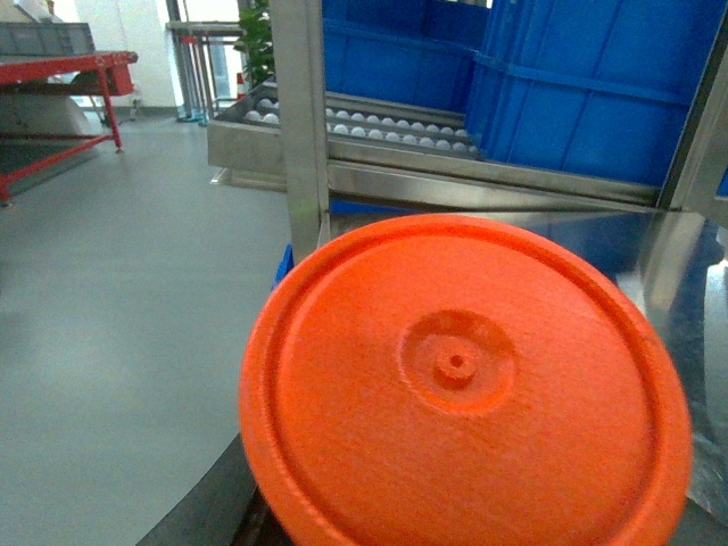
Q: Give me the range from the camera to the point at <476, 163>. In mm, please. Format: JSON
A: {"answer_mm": 761}
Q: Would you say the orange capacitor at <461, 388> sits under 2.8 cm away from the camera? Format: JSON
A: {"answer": false}
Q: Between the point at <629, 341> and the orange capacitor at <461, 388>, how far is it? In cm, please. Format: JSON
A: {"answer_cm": 2.6}
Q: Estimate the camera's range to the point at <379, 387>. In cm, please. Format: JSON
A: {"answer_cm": 6.9}
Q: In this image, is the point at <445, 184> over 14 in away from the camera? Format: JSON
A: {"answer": true}
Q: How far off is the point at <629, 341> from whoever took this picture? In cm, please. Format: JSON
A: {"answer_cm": 6.7}
